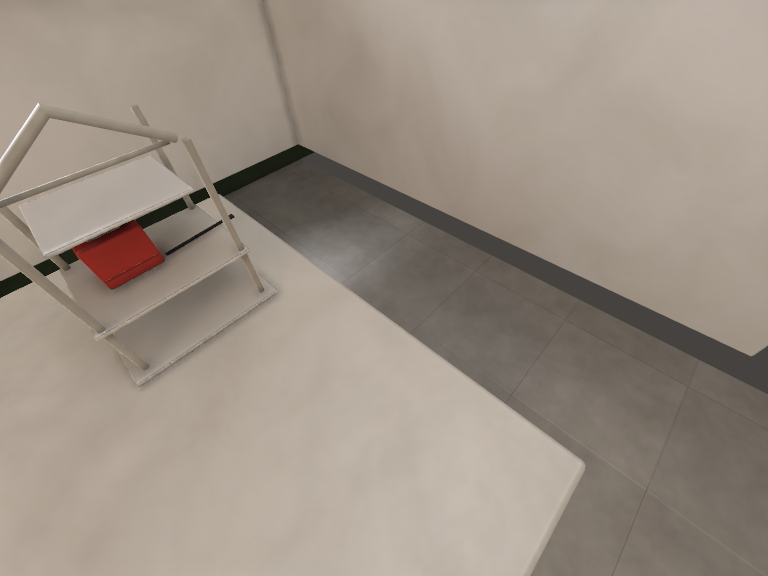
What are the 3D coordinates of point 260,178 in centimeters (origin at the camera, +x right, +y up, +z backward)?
(-116.8, 103.6, -315.5)

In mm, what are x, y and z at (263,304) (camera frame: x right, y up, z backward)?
(-393, -54, -1087)

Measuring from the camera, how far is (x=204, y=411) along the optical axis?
0.86 metres

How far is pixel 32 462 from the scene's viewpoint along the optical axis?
0.80 meters

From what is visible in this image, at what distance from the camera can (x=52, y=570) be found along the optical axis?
2.161ft

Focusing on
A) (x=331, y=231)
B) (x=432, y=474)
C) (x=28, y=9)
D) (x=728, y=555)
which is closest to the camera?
(x=432, y=474)

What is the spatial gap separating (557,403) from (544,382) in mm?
112

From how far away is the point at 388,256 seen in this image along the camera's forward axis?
2.35 meters

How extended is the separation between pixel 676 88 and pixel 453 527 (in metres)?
1.00

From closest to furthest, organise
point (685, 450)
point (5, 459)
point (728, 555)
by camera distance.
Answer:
point (5, 459), point (728, 555), point (685, 450)

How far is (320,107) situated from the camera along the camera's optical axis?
1525 mm

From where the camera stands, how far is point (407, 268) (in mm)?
2257

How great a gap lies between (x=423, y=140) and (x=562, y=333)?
1322mm

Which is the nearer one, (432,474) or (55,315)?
(432,474)

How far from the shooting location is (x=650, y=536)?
49.23 inches

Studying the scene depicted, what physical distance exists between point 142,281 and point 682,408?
7.285 feet

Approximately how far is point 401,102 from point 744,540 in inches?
80.05

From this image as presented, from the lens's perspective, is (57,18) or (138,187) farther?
(57,18)

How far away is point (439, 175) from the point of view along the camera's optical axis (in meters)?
1.26

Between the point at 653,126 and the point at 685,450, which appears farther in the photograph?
the point at 685,450

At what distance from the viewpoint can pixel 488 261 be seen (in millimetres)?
2259

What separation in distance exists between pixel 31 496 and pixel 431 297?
1.76 metres

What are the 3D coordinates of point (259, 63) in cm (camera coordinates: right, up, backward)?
(-56.0, 101.0, -150.1)
